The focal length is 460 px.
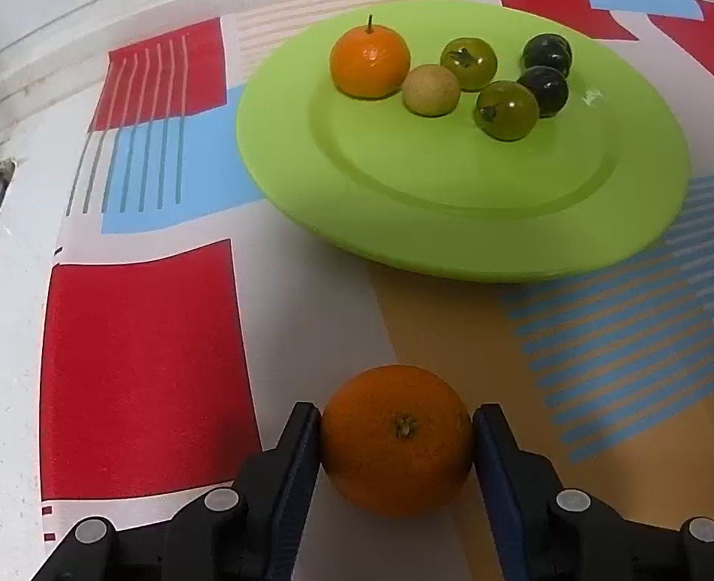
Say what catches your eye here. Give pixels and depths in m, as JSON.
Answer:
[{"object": "lime-green plate", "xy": [461, 242], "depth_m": 0.150}, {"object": "large orange", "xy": [399, 453], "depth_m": 0.094}]

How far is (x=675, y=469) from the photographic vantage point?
115 mm

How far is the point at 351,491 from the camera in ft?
0.33

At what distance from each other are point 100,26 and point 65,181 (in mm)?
130

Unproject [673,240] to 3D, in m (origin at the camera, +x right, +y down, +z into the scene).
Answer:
(0.137, -0.023, 0.162)

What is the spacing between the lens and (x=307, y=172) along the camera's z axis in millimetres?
175

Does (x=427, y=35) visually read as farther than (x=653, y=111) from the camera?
Yes

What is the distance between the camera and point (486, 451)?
93 millimetres

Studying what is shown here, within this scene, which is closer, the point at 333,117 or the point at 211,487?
the point at 211,487

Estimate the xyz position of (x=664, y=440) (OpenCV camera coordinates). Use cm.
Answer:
(10.3, 5.1, 12.1)

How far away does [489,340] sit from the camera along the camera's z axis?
147mm

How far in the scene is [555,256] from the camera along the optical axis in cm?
14.3

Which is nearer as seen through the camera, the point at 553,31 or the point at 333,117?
the point at 333,117

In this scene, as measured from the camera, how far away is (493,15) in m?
0.24

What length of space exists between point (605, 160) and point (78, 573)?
9.02 inches

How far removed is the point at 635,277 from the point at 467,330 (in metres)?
0.07

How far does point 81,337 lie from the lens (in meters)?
0.15

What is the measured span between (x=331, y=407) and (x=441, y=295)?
2.68 inches
